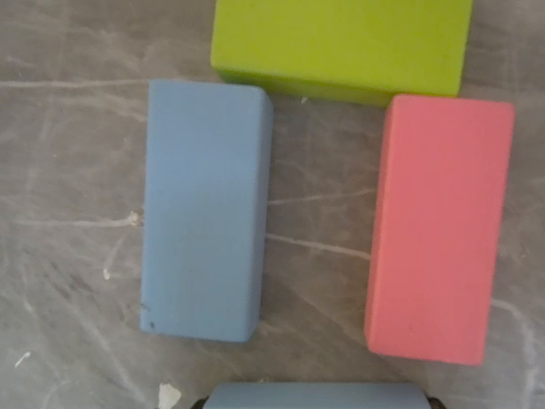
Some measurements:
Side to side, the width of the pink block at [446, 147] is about 28 mm.
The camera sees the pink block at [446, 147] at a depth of 73 mm.
